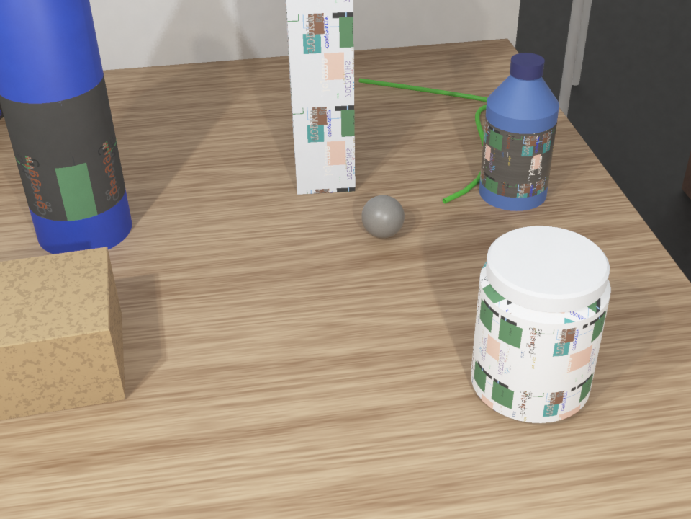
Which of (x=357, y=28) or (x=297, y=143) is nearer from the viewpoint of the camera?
(x=297, y=143)

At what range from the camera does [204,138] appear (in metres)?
0.992

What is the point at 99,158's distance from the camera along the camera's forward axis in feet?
2.548

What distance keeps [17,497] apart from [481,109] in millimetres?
657

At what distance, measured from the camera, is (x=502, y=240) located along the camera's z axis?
2.049 feet

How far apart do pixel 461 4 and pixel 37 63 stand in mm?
625

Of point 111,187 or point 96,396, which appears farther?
point 111,187

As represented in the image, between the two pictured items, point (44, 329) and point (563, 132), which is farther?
point (563, 132)

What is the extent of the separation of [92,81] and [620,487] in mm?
515

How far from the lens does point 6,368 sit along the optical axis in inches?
24.80

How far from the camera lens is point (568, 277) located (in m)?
0.590

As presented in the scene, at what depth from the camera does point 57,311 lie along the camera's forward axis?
0.647m

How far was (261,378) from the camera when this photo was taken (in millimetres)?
688

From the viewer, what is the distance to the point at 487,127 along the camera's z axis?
84.0cm

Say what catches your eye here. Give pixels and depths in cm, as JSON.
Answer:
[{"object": "bottle", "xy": [519, 138], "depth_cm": 81.9}]

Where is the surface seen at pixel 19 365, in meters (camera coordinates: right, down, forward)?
(-0.230, 0.074, 0.630)

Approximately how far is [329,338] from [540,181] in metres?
0.275

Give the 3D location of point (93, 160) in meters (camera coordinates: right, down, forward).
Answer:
(-0.217, -0.085, 0.772)
